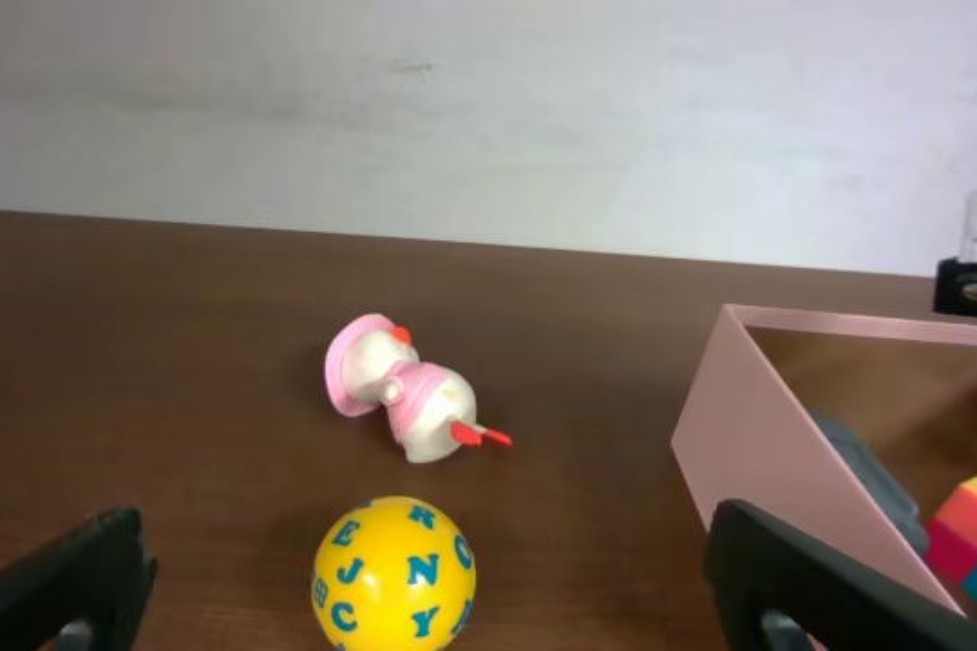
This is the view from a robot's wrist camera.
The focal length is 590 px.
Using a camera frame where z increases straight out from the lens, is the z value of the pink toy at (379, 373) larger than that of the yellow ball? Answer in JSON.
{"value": "yes"}
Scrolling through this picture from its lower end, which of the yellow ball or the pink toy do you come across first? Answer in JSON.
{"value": "the yellow ball"}
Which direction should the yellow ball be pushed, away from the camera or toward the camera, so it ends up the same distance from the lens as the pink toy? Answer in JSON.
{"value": "away from the camera"}
